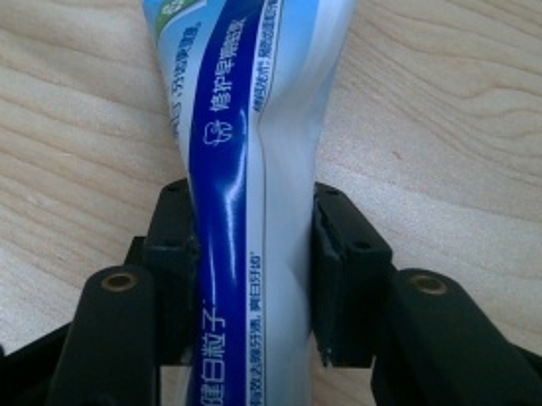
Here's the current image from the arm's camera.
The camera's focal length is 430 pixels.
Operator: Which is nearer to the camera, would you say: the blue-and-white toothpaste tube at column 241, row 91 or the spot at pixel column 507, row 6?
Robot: the blue-and-white toothpaste tube at column 241, row 91
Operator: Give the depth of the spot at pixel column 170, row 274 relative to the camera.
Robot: approximately 7.5cm
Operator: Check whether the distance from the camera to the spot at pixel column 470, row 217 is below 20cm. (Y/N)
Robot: Y
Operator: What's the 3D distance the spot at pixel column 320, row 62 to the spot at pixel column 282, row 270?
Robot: approximately 4.0cm
